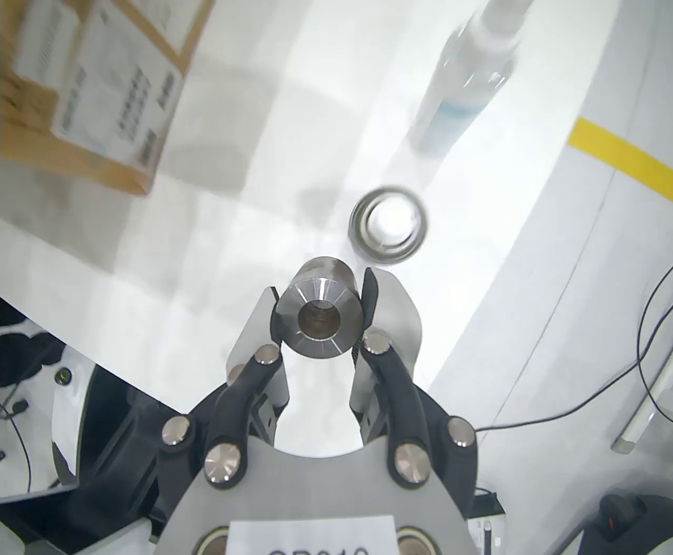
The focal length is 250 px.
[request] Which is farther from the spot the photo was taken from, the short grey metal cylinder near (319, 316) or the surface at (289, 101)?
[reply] surface at (289, 101)
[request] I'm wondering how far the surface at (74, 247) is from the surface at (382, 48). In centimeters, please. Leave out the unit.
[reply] 37.5
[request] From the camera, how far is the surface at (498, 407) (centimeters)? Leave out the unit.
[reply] 81.4
